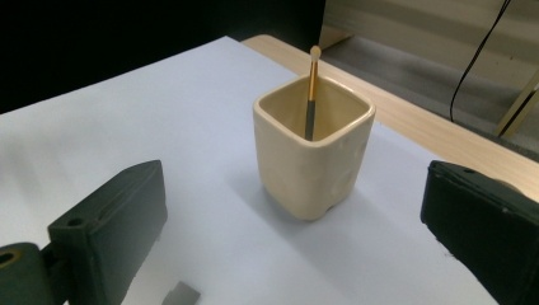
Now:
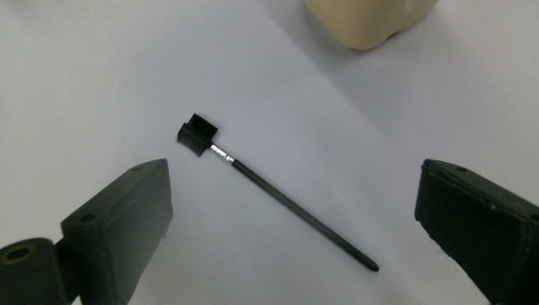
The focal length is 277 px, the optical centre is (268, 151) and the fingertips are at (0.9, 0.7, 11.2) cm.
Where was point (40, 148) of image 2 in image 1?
out of view
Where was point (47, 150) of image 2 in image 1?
out of view
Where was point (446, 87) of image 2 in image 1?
[376, 244]
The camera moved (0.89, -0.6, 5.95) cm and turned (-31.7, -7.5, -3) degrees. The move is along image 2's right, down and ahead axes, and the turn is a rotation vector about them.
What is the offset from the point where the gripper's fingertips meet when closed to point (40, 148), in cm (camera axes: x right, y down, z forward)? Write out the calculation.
In image 1: out of view, so can't triangulate
Depth by eye ≈ 22.0 cm
Right of the camera ≈ -18.4 cm
Down from the camera ≈ -0.3 cm
From the fingertips = (right, down, depth) - fingertips = (-18.4, -0.3, 22.0) - (0.9, 0.7, 11.2) = (-19.3, -1.0, 10.8) cm
If I closed now, would that point be between the fingertips? no
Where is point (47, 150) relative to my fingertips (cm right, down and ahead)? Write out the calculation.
In image 1: out of view, so can't triangulate
Depth by eye ≈ 21.9 cm
Right of the camera ≈ -17.7 cm
Down from the camera ≈ -0.1 cm
From the fingertips = (right, down, depth) - fingertips = (-17.7, -0.1, 21.9) - (0.9, 0.7, 11.2) = (-18.6, -0.8, 10.7) cm
If I closed now, would that point be between the fingertips? no
